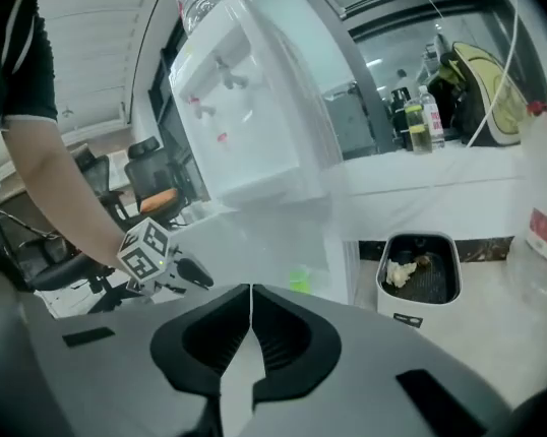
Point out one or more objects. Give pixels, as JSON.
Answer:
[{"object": "cup", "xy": [300, 277]}]

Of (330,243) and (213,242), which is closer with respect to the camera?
(330,243)

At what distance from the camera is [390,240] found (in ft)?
1.216

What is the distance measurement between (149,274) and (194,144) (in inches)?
12.69

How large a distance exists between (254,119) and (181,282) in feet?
1.098

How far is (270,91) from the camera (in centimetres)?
20.3

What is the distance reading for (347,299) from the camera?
355mm

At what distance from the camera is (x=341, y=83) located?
0.598m

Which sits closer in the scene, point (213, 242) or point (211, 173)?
point (211, 173)

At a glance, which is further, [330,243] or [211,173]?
[211,173]

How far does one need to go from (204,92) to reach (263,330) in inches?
16.47

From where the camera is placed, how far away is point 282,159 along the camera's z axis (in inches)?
9.80

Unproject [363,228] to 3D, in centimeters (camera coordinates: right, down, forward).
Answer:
(33.3, 3.8, 53.7)

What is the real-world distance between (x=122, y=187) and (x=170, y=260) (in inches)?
127.95

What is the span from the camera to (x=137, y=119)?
1682mm

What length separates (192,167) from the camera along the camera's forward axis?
6.338 feet

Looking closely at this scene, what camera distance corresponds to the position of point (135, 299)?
2.003 feet

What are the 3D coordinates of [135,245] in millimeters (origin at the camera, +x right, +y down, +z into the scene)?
(-208, 45, 181)
